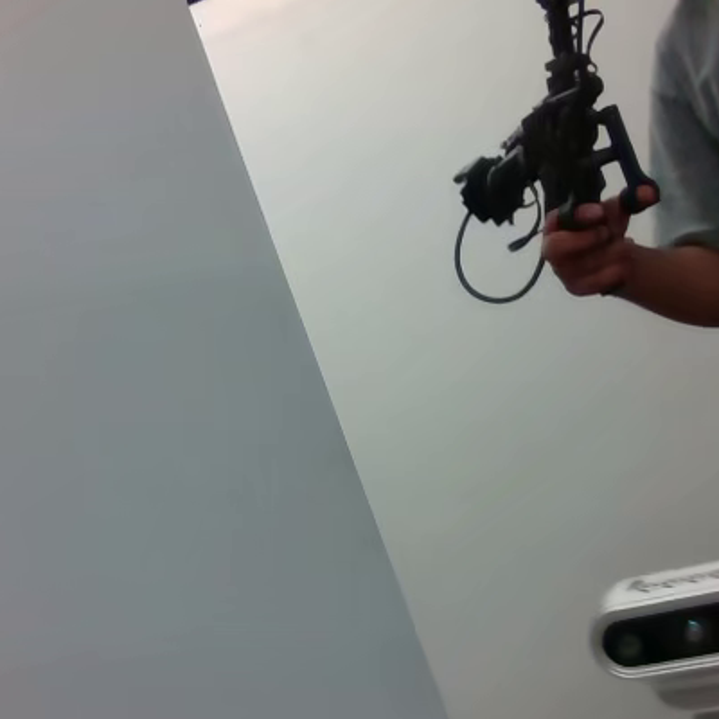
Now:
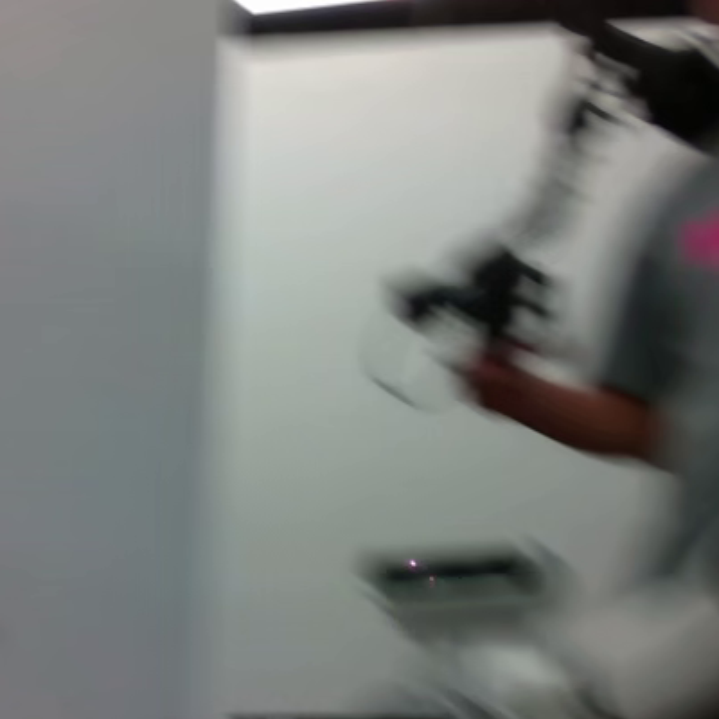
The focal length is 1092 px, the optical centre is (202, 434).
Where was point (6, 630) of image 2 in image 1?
out of view
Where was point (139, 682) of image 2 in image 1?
out of view
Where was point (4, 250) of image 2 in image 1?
[46, 335]
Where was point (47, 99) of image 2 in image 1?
[35, 161]
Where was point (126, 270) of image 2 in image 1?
[178, 312]
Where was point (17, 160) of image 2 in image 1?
[26, 237]
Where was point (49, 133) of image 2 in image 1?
[49, 196]
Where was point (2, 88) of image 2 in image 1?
out of view
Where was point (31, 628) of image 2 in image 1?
out of view
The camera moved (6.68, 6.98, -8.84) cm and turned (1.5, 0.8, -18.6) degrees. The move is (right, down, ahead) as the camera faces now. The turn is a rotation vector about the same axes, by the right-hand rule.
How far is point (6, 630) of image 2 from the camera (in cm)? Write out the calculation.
Match in image 1: out of view, so can't triangulate
Estimated depth ~ 93.4 cm
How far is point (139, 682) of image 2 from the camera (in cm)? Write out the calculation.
Match in image 1: out of view, so can't triangulate
Estimated depth ~ 95.2 cm
